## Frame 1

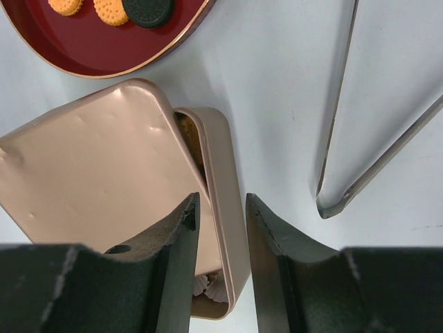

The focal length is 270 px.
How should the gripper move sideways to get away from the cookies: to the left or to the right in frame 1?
Right
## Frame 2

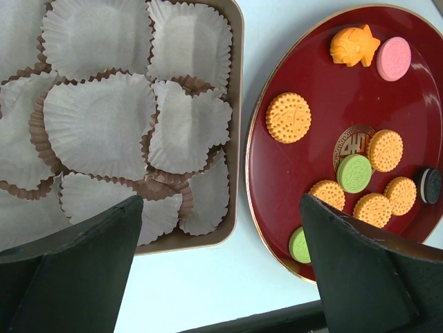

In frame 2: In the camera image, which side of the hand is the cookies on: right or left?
Right
